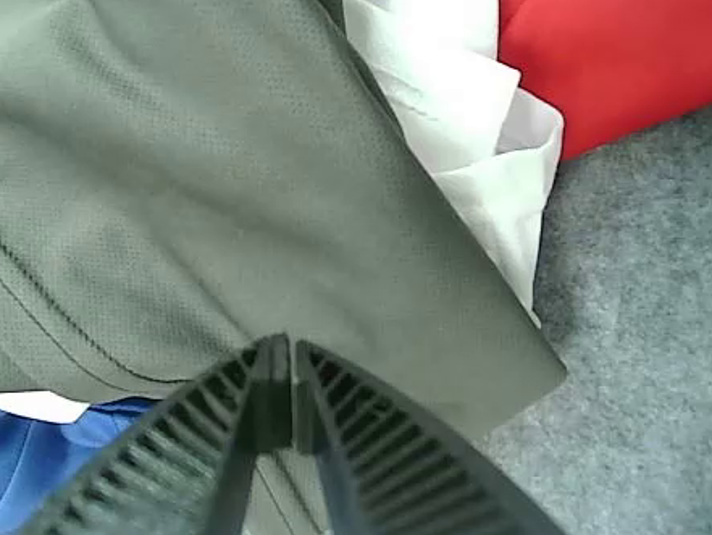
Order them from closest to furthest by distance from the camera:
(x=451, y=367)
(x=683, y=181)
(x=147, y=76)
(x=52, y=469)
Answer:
(x=147, y=76) → (x=451, y=367) → (x=683, y=181) → (x=52, y=469)

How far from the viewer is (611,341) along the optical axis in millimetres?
224

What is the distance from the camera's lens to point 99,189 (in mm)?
198

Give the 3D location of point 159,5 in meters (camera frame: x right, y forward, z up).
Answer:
(-0.046, 0.167, 0.061)

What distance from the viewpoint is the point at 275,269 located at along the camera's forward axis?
188 mm

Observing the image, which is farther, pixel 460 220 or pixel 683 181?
pixel 683 181

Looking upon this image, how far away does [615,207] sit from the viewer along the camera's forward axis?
220mm

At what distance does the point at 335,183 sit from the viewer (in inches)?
6.56

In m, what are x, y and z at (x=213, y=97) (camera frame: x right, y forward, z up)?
(-0.033, 0.166, 0.039)

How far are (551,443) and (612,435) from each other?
0.71 inches

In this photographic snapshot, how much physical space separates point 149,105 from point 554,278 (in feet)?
0.426

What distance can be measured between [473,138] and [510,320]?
48 mm

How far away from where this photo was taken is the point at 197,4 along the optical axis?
162 millimetres

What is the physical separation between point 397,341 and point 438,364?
1.3cm

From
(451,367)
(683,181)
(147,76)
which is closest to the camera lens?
(147,76)

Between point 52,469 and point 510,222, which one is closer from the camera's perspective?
point 510,222

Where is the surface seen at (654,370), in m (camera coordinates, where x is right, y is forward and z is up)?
(0.089, 0.222, -0.031)

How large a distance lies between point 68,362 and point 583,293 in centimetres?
15.1

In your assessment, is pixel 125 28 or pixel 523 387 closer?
pixel 125 28

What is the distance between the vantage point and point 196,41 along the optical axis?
0.539 feet

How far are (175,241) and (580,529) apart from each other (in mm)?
150

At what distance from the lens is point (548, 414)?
0.230 meters

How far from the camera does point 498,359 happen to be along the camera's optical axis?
195 mm
